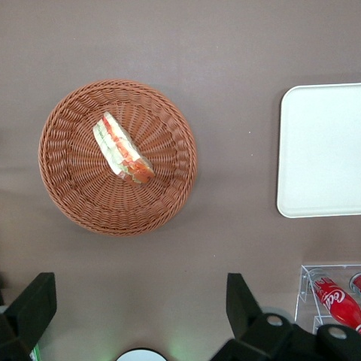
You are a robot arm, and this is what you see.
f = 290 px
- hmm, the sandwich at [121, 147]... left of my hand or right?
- Left!
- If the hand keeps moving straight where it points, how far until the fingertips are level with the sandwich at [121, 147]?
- The sandwich at [121, 147]: 336 mm.
